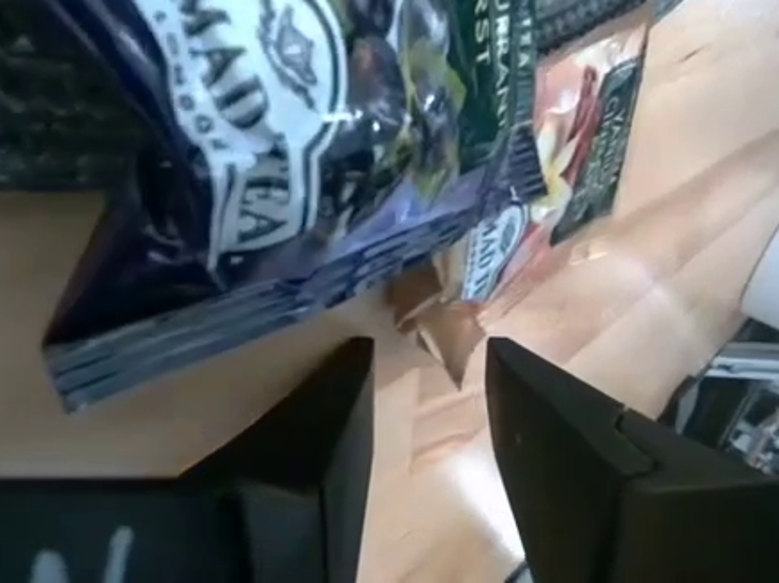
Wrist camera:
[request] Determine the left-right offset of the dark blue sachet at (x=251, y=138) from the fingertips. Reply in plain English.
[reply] Lining my fingers up with the dark blue sachet at (x=251, y=138) takes a sideways move of 20 millimeters left.
